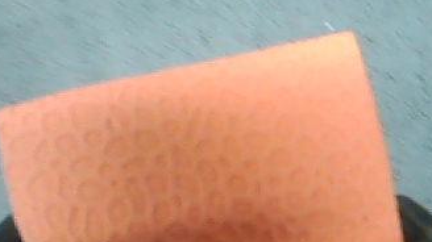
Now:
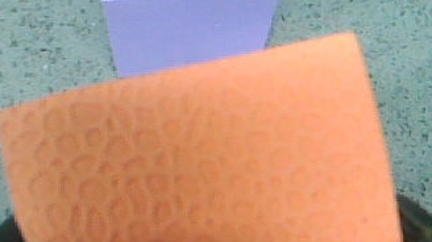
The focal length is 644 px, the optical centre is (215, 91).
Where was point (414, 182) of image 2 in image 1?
out of view
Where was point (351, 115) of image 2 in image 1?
moved
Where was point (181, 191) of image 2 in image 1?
moved
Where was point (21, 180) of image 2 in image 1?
moved
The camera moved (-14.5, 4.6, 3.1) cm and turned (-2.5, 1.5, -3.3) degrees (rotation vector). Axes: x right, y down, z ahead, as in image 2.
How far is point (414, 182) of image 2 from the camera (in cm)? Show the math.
Match in image 1: out of view, so can't triangulate
Depth: about 24.8 cm
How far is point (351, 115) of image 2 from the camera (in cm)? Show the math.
Match in image 1: it moved, so can't triangulate
Depth: about 9.9 cm
